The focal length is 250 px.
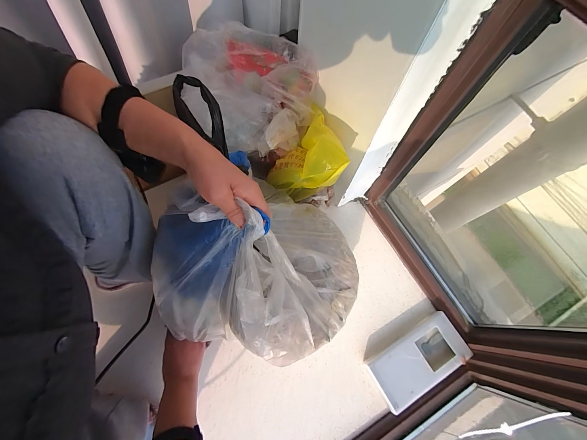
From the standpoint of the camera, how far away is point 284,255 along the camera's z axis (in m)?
0.338

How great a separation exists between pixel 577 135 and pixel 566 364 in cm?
42.4

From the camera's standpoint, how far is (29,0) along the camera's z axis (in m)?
0.430

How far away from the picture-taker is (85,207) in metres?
0.285

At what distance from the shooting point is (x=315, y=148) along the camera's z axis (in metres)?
0.445

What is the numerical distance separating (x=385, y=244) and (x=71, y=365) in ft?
2.072

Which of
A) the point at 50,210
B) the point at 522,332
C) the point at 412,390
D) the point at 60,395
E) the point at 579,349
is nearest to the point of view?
the point at 60,395

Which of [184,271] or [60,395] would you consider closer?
[60,395]

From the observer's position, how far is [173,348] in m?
0.477

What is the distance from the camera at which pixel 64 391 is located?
213mm

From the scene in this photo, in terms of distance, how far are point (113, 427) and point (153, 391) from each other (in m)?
0.110

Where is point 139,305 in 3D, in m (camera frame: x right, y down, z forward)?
(-0.366, 0.203, 0.606)

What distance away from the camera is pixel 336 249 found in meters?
0.449

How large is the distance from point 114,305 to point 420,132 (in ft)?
2.429

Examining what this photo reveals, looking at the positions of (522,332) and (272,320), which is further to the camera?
(522,332)

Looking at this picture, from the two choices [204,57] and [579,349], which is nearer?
[579,349]

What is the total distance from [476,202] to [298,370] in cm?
69.6

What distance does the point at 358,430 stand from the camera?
52.8 centimetres

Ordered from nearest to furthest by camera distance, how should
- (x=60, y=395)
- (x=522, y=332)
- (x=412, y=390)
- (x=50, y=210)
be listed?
(x=60, y=395) < (x=50, y=210) < (x=522, y=332) < (x=412, y=390)

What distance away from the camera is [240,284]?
1.032 feet

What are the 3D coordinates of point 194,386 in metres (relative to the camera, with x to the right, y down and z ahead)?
(-0.179, 0.300, 0.458)

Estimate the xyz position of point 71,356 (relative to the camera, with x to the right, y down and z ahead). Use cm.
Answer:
(-19.6, 12.1, 22.6)

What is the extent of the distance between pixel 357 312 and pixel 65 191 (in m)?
0.581
